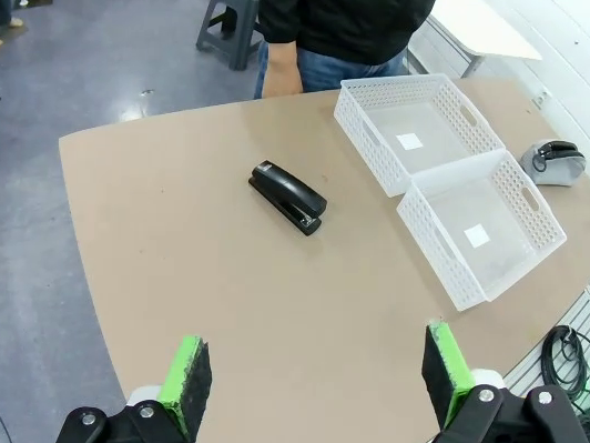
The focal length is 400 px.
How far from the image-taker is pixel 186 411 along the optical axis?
11.1 centimetres

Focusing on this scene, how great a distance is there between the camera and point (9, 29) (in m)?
1.817

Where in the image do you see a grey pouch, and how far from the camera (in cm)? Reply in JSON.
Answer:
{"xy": [553, 163], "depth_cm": 76.7}

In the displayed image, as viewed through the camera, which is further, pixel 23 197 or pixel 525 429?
pixel 23 197

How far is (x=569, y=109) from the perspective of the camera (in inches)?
64.24

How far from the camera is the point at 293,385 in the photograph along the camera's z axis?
1.467 feet

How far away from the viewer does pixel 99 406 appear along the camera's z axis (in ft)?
3.653

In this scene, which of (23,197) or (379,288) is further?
(23,197)

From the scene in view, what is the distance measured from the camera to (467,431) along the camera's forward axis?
0.278ft

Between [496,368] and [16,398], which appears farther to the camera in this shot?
[16,398]

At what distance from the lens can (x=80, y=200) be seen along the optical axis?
0.487m

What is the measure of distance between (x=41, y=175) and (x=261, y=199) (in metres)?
1.372

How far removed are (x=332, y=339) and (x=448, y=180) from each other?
13.84 inches

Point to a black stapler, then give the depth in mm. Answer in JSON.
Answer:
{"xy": [286, 195], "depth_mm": 541}

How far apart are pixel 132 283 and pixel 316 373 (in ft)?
0.817

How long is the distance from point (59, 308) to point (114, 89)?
1.122 metres

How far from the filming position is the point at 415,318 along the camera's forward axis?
1.769ft

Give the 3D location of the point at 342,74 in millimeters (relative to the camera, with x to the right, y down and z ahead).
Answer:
(100, -312, 810)

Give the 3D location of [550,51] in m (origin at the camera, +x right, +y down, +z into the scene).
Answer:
(1.287, -0.859, 1.603)
